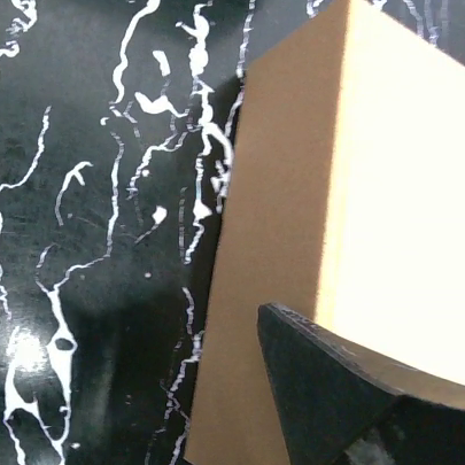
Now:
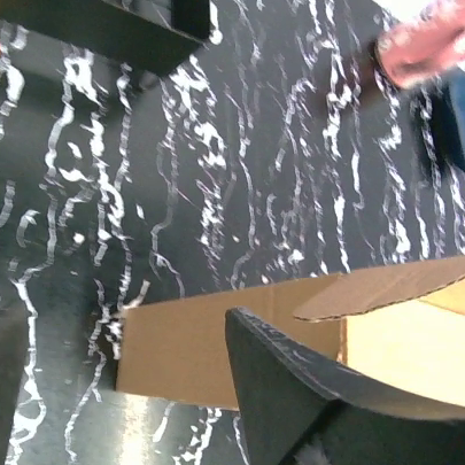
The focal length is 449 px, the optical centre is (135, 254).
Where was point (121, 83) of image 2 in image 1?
out of view
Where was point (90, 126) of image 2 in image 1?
[190, 26]
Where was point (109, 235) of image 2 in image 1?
[211, 213]
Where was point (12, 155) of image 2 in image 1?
[52, 61]
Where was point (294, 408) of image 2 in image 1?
on the gripper
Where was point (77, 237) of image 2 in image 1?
[158, 212]
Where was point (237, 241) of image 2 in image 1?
hidden
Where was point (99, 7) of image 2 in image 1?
out of view
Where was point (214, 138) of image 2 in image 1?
hidden
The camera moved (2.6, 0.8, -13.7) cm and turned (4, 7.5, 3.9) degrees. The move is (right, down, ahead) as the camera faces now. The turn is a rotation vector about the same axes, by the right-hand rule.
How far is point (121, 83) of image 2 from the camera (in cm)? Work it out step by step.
In image 1: out of view, so can't triangulate
Depth by eye ~ 37.1 cm
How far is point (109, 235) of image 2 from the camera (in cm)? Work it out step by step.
In image 1: (211, 213)
Lens distortion: small
With the camera's turn undone = (211, 213) rotated by (-4, -7.5, -3.9) degrees = (150, 242)
Disparity in x = 150 - 109 = 41 px
Pixels from centre = 150 - 135 = 15 px
Depth = (focal length * move right - pixels from centre * move ahead) / disparity = (449 * 2.6 - 15 * (-13.7)) / 41 = (1167.4 - (-205.5)) / 41 = 1372.9 / 41 = 33.5 cm
